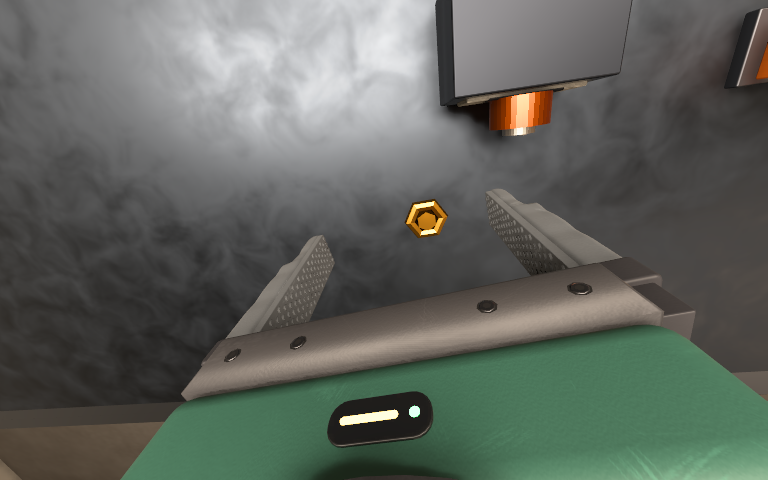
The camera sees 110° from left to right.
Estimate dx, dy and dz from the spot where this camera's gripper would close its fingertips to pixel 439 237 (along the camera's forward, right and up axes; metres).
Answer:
(0.205, 0.066, -0.003)

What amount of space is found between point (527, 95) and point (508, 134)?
38 millimetres

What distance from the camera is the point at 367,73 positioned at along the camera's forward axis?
12.47 inches

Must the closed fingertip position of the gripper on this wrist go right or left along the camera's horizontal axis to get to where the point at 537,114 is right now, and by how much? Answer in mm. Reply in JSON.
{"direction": "right", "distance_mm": 127}

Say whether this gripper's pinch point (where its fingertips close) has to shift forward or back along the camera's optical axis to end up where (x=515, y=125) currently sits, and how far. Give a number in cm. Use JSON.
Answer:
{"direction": "forward", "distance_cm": 7.0}

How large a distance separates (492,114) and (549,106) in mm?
49

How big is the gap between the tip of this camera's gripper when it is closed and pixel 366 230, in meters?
0.210

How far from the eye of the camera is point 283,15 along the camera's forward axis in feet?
0.982

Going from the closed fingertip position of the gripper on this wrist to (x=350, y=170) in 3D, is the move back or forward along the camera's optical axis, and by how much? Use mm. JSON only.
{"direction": "forward", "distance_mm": 175}

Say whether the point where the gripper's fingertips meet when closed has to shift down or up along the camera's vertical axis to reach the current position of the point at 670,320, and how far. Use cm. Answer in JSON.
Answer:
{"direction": "down", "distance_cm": 2.5}

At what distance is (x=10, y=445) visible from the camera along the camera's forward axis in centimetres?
213.0

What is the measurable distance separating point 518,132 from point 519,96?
0.034 meters

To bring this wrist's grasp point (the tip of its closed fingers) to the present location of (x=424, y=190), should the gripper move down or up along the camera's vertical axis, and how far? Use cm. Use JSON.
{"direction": "up", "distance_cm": 6.0}

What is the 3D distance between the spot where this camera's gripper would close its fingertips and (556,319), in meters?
0.133

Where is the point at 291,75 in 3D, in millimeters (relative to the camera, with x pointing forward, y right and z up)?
(321, -110, 195)

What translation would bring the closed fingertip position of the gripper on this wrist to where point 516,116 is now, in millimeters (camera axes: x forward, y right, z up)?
(67, 109, 108)

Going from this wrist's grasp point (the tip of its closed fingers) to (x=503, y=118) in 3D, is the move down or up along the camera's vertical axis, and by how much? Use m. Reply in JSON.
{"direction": "up", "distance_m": 0.110}

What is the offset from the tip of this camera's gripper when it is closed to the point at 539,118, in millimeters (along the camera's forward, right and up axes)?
(65, 130, 106)

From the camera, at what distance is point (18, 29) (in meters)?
0.316

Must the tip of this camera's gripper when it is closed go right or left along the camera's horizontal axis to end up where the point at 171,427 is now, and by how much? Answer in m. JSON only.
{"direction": "left", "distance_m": 0.061}
